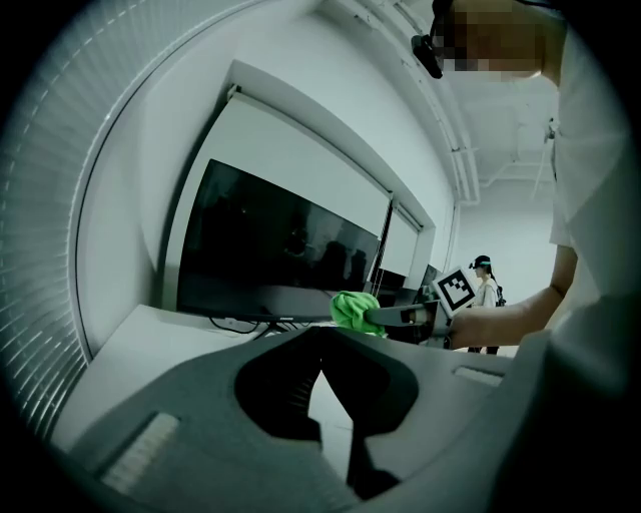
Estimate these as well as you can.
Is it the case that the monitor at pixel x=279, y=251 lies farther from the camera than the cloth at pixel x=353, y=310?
yes
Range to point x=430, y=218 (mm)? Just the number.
1412
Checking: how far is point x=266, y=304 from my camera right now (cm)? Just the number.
40.6
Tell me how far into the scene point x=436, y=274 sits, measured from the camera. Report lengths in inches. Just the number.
39.9
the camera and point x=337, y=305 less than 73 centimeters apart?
yes
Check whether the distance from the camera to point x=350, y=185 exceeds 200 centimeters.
no
